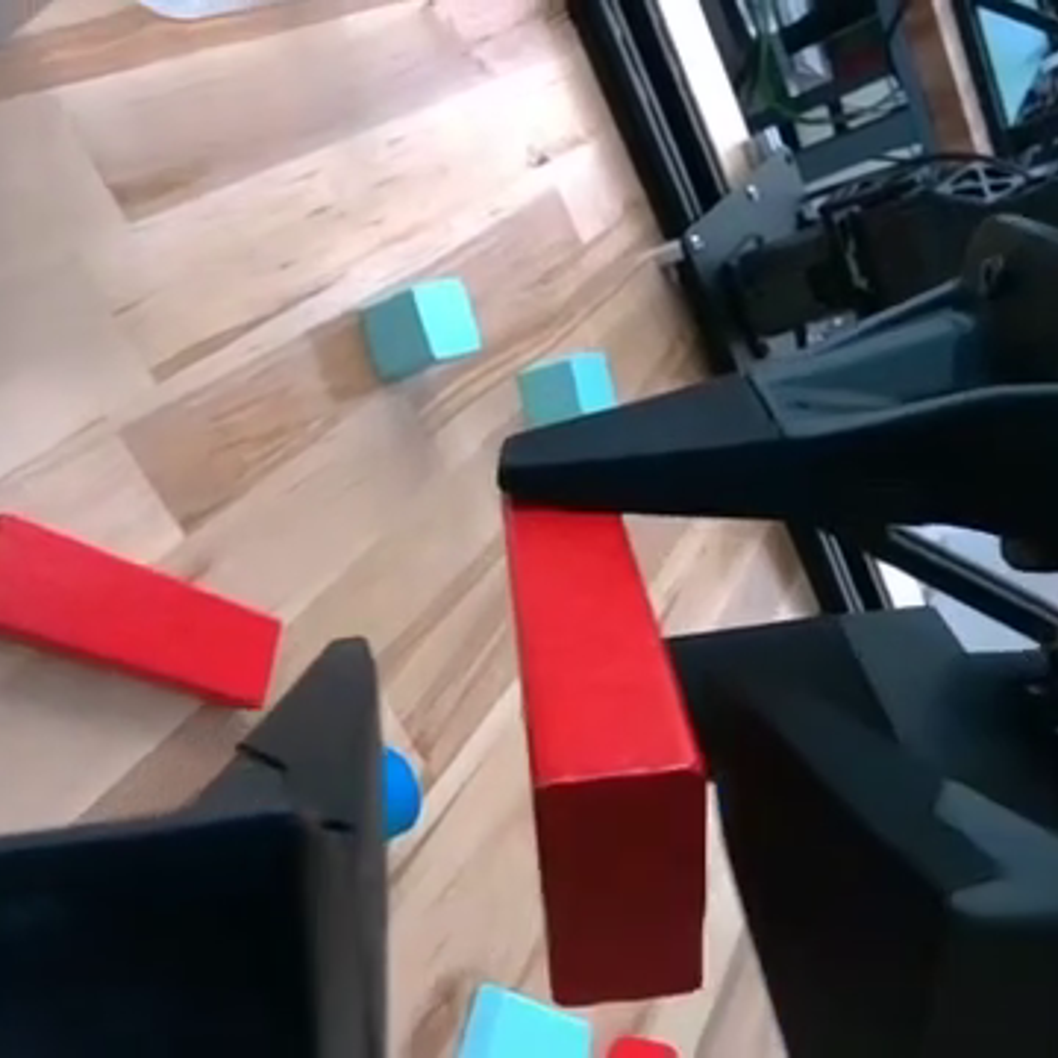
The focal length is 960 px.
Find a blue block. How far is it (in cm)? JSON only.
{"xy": [565, 386], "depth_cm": 42.5}
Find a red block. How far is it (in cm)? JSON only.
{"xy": [48, 592], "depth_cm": 24.8}
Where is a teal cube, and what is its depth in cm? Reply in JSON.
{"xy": [421, 324], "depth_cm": 35.2}
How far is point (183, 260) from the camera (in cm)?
31.0
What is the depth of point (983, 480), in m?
0.13
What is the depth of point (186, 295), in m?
0.31
